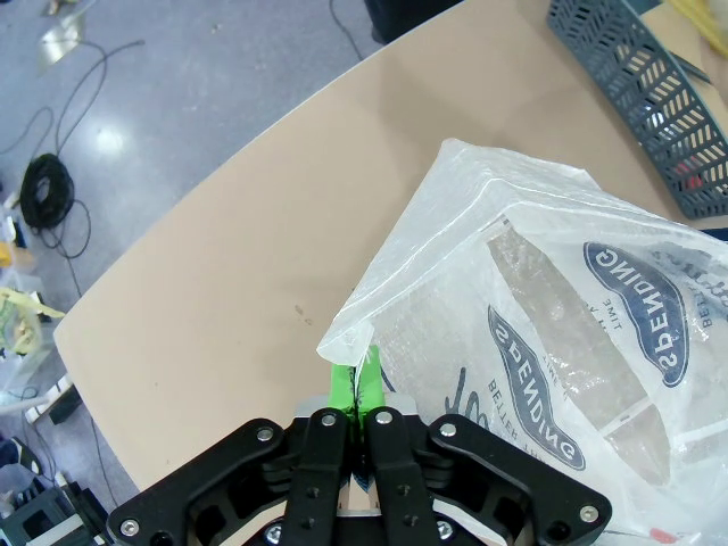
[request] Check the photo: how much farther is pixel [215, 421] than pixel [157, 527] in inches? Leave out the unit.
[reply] 13.1
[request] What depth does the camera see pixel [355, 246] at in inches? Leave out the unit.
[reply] 15.0
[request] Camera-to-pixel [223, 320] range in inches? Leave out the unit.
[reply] 15.7
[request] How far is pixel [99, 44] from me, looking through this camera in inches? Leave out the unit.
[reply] 57.2
